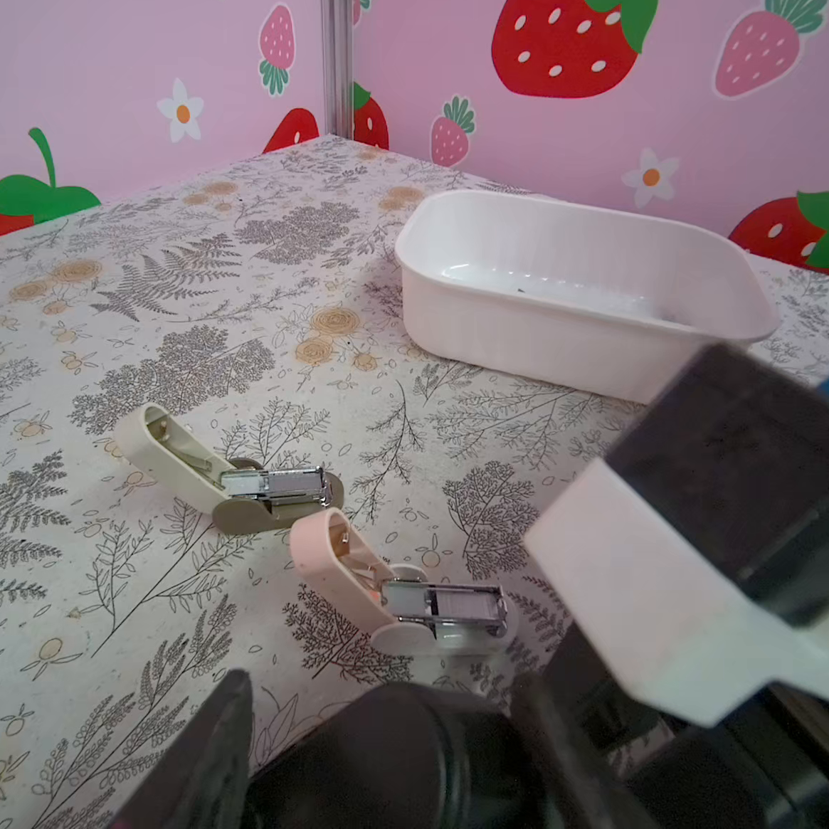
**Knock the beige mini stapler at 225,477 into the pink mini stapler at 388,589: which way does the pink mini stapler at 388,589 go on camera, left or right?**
right

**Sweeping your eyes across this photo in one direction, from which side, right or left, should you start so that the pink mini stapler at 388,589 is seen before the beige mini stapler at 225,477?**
right

